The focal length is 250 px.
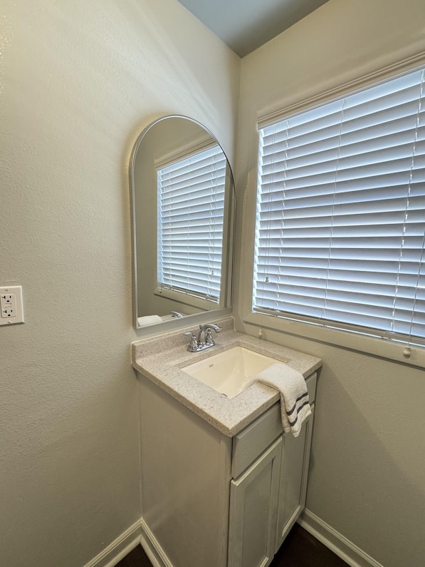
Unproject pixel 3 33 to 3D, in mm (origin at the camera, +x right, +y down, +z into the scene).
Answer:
(-632, -754, 777)

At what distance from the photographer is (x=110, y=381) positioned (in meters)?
1.12

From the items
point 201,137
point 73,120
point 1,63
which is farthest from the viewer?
point 201,137

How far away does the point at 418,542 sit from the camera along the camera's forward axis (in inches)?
39.9

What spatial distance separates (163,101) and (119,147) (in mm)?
336

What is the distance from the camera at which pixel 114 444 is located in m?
1.17

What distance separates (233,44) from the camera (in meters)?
1.39

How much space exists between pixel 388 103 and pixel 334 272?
71 cm

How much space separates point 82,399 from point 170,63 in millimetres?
1546

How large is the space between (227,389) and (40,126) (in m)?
1.35

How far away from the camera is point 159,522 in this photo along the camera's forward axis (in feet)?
3.80

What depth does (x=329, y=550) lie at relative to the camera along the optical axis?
1251 mm

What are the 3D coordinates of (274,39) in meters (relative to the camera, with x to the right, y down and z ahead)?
(0.33, -1.28, 1.33)

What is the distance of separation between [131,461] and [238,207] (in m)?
1.51

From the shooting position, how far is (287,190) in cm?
132

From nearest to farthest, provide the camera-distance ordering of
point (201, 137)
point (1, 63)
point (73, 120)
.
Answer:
point (1, 63) < point (73, 120) < point (201, 137)

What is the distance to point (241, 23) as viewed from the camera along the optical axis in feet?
4.16

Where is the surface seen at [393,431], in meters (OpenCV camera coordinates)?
(0.79, 0.65, 1.06)

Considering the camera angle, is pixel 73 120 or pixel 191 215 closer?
pixel 73 120

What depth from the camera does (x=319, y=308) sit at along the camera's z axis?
4.08 feet

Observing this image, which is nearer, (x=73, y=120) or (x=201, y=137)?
(x=73, y=120)

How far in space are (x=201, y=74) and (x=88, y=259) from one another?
3.63 ft

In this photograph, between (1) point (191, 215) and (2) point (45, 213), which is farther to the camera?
(1) point (191, 215)
